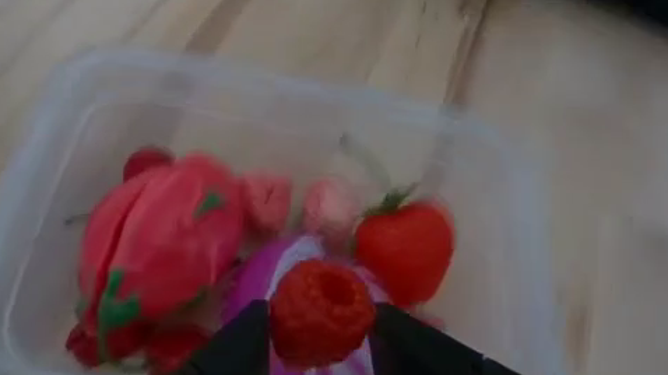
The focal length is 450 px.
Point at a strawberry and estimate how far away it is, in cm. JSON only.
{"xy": [320, 301], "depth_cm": 9.3}
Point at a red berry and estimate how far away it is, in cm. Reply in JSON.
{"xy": [150, 153], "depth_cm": 18.0}
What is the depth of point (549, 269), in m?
0.216
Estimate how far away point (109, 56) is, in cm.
22.4
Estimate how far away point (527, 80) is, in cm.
27.0
